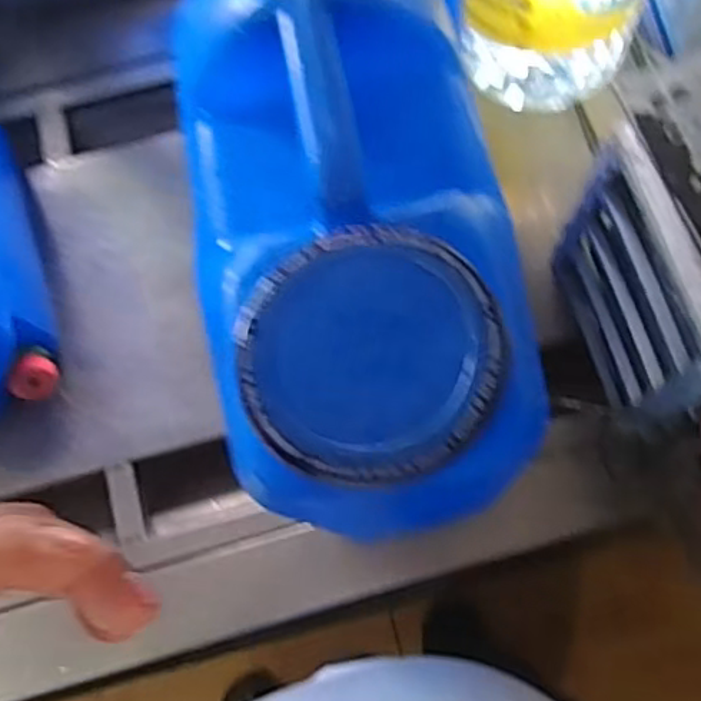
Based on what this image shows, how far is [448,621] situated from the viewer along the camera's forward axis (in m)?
1.458

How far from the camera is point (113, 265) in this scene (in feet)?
2.883

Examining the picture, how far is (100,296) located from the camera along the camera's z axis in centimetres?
87.3

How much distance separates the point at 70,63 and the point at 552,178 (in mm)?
613

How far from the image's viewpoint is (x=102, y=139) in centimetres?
91.9

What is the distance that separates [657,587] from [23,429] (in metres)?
1.060

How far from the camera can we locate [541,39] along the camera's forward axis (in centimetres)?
72.3

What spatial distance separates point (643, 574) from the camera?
137.7 centimetres

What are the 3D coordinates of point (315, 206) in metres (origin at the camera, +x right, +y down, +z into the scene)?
(-0.016, -0.071, 0.400)

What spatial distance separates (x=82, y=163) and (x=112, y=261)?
0.399 feet

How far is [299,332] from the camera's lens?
37.3 centimetres

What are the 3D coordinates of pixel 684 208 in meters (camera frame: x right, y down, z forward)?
(0.236, -0.101, 0.550)

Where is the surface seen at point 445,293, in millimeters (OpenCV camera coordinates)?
(44, -26, 364)

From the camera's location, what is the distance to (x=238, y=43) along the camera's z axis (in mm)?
439

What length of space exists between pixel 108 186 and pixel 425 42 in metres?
0.536

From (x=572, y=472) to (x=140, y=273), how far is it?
498 millimetres

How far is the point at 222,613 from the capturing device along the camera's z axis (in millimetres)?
790
